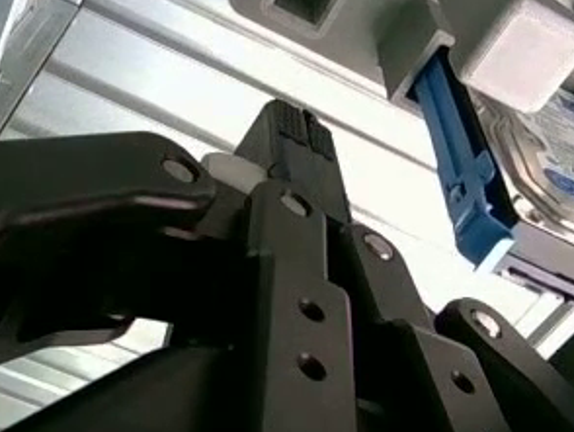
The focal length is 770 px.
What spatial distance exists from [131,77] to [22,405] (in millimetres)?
261

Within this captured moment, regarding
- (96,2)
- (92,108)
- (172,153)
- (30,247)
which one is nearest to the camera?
(30,247)

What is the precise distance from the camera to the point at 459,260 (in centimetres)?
44.2

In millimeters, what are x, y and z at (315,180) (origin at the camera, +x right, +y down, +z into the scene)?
(5, -6, 141)

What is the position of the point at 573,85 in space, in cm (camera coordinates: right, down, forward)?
(13.5, -6.2, 37.2)

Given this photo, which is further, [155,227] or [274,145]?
[274,145]

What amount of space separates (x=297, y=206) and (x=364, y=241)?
13 mm

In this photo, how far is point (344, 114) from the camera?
1.278ft

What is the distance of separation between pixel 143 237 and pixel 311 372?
0.034 metres

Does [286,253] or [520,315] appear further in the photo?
[520,315]

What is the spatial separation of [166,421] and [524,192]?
0.630 ft

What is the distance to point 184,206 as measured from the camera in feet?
0.357

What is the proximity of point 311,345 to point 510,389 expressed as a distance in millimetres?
39

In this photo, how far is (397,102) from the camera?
1.099 ft

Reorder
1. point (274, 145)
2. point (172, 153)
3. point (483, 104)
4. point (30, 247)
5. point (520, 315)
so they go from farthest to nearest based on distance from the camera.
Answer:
point (520, 315)
point (483, 104)
point (274, 145)
point (172, 153)
point (30, 247)

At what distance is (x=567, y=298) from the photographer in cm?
25.4

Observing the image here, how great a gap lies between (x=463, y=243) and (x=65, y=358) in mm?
326

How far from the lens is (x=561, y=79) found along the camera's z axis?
221 mm

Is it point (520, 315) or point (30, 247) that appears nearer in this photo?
point (30, 247)

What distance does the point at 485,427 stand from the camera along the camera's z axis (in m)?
0.090

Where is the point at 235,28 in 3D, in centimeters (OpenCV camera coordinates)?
(-2.5, -8.9, 36.3)

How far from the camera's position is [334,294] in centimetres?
10.2

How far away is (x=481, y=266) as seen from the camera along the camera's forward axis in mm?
233
